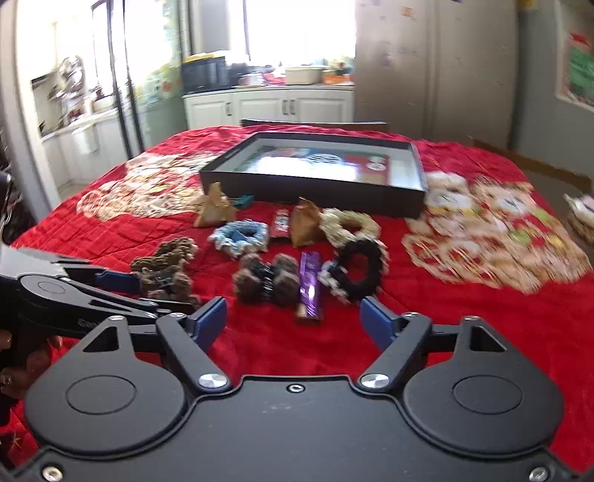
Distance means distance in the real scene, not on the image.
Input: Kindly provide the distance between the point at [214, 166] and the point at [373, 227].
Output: Roughly 278mm.
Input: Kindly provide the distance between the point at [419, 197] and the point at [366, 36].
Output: Roughly 1258mm.
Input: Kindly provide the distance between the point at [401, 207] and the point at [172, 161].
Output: Roughly 482mm.
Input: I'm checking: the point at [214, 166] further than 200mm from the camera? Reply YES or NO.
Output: YES.
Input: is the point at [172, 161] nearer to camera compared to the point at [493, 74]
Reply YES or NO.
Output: YES.
